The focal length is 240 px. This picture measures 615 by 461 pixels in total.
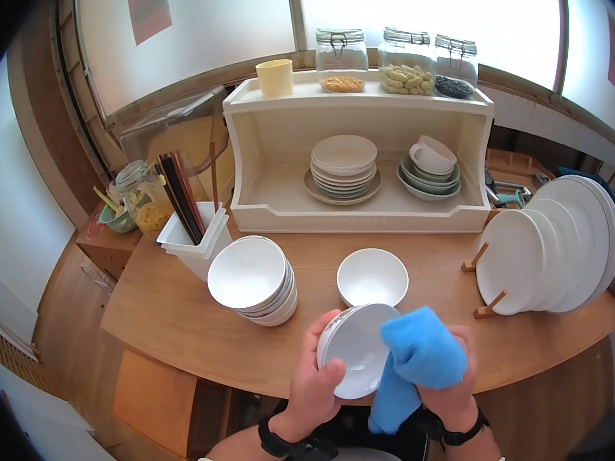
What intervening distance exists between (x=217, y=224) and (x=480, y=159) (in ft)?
1.81

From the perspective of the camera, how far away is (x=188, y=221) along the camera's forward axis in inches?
15.21

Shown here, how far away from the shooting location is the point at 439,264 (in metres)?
0.41

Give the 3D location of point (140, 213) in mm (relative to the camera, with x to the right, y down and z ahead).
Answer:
(-437, -44, 505)

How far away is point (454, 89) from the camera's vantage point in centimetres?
35.2

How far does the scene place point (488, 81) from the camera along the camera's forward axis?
0.42 metres

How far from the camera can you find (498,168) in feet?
1.79

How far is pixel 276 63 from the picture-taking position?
38.4cm

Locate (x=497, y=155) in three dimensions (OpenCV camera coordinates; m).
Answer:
(0.605, -0.241, 0.552)

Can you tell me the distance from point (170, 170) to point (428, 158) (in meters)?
0.52

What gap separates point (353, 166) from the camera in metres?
0.50

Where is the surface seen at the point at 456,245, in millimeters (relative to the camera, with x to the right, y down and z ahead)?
(318, 34, 437)

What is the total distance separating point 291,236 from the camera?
1.606 ft

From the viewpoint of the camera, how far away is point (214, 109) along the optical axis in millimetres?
502

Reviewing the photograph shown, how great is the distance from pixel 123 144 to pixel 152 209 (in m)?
0.21
